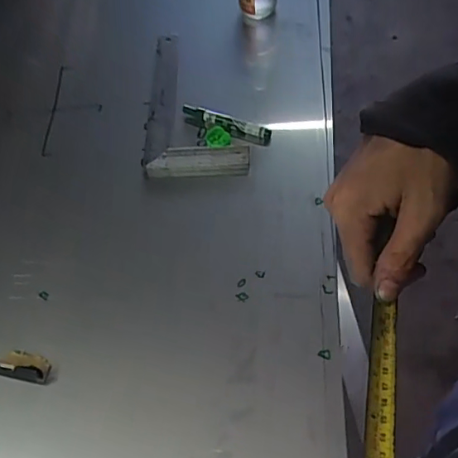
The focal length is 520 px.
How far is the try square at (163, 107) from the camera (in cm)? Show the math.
Endpoints: (174, 36), (174, 177)
Real span ≈ 22.1 cm
Span in the image = 177 - 36 = 141 px
Distance = focal length · real span / span in the image = 520 · 22.1 / 141 = 81.5 cm
